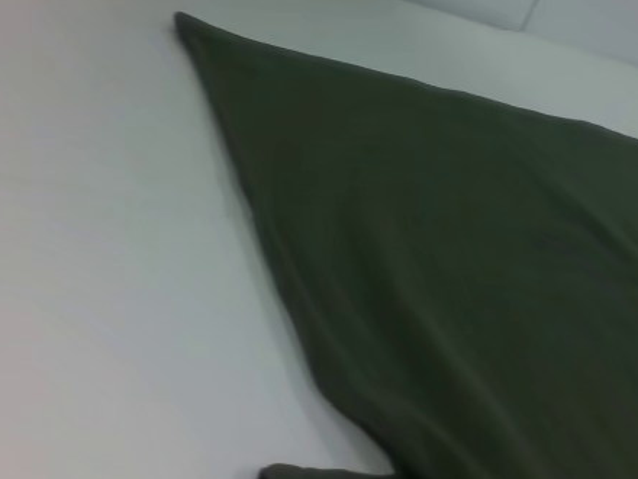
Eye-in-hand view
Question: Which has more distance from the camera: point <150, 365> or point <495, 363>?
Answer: point <495, 363>

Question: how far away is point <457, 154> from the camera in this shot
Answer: 57.9 cm

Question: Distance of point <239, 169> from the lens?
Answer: 44.2 cm

